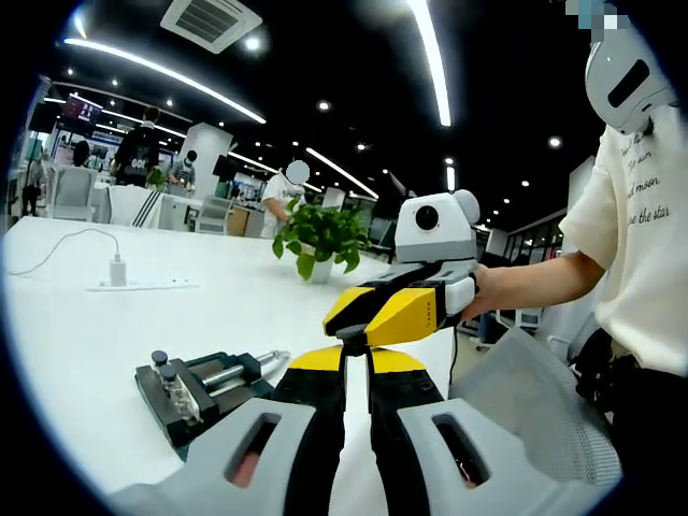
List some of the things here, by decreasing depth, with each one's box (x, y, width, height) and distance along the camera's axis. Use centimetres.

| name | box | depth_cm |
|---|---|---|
| black monitor | [213, 155, 28, 28] | 345.1 |
| white office chair | [196, 197, 36, 38] | 277.1 |
| white office chair | [496, 309, 46, 24] | 172.5 |
| green potted plant | [272, 199, 98, 84] | 75.5 |

